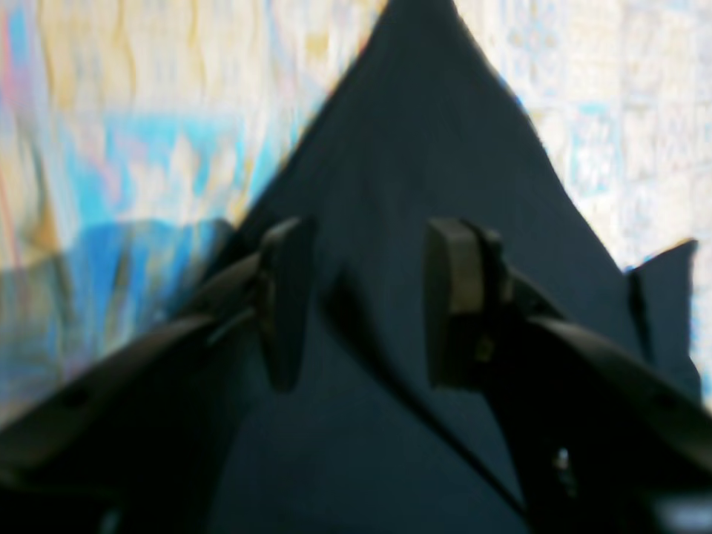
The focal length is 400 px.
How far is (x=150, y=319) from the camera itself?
0.193 metres

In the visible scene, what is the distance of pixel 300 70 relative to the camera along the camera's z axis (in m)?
0.215

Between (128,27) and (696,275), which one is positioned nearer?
(128,27)

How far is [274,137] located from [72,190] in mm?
92

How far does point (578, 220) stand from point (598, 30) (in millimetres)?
172

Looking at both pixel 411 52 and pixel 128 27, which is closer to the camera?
pixel 128 27

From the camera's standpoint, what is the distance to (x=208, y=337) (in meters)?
0.077

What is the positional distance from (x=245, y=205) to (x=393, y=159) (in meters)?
0.096

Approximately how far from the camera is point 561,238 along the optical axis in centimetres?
33.5

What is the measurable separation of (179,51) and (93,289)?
112mm

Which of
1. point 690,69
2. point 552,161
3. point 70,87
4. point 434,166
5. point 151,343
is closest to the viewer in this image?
point 151,343

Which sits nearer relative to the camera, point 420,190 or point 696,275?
point 420,190

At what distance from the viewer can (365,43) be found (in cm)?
23.2

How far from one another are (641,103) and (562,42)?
0.477 ft

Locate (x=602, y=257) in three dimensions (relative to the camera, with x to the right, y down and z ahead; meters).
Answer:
(0.237, -0.009, 0.373)

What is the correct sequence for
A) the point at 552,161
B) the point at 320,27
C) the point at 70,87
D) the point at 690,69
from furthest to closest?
1. the point at 690,69
2. the point at 552,161
3. the point at 320,27
4. the point at 70,87

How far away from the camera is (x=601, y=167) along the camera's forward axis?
37.1cm

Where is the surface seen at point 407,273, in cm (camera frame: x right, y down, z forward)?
(3.0, 0.4, 23.2)

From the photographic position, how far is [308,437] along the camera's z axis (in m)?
0.209

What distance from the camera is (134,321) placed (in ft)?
0.623

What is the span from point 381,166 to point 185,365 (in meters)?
0.195

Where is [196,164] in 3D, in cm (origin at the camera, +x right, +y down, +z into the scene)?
(-7.5, -4.8, 19.5)

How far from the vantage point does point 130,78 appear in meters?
0.178
